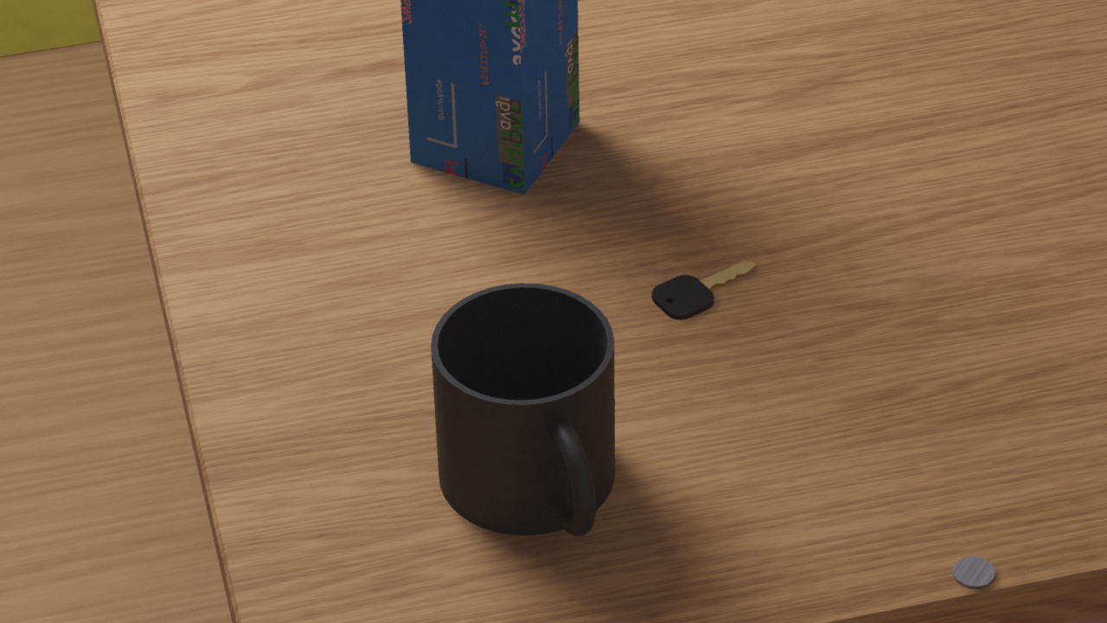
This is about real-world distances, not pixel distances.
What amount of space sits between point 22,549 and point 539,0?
3.839 ft

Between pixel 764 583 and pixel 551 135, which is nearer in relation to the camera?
pixel 764 583

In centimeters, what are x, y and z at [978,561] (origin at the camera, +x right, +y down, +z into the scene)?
(18.9, 11.1, 135.4)

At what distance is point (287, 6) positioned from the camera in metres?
1.69

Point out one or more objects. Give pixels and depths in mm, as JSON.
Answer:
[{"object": "coin", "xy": [974, 573], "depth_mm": 1348}]

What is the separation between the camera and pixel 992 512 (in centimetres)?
138.0

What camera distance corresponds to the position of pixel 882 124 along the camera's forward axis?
1.60 metres

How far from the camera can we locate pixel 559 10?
5.025 feet

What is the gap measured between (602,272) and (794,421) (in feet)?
0.46

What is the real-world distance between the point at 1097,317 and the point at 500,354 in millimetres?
298

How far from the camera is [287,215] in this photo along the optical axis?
1549mm

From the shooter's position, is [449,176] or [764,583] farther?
[449,176]

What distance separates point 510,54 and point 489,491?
25.1 centimetres

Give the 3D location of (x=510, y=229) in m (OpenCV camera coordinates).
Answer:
(-0.022, -0.041, 1.538)

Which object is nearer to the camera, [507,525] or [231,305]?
[507,525]

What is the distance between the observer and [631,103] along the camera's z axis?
1615mm

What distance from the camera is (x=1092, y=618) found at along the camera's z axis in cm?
245.1

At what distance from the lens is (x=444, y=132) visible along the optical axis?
1.55 metres
